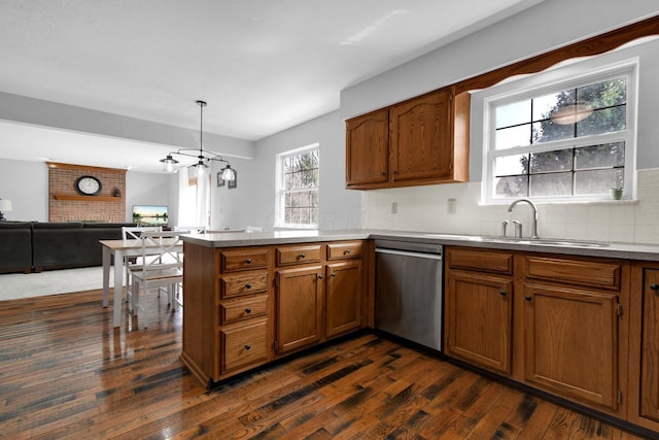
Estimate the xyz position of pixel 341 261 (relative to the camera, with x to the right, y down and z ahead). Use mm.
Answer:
(93, 324, 2451)

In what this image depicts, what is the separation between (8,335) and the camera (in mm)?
2551

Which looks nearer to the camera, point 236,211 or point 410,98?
point 410,98

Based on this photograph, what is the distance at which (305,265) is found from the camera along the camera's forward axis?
7.26 ft

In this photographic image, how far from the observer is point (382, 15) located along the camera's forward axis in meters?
2.23

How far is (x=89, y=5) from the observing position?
2.15m

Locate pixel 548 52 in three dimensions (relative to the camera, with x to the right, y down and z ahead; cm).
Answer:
(142, -109, 202)

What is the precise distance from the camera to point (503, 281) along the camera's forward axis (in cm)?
188

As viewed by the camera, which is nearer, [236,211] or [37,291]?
[37,291]

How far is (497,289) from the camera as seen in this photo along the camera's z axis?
1909mm

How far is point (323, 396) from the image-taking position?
1.76 metres

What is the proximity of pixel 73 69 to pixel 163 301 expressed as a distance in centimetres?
259

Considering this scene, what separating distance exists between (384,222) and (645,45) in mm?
2289

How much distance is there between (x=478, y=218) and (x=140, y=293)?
4180 mm

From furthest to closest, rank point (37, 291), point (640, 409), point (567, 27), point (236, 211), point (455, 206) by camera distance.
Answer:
point (236, 211) → point (37, 291) → point (455, 206) → point (567, 27) → point (640, 409)

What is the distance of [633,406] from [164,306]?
3.86 meters

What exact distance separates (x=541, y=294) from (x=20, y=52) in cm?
450

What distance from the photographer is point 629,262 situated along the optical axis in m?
1.48

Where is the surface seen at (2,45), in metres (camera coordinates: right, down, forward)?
(-2.79, -1.48, 2.66)

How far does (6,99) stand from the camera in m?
3.70

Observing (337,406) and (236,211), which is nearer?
(337,406)

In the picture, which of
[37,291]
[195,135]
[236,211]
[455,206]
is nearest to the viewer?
[455,206]

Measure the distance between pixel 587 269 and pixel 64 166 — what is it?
38.0 feet
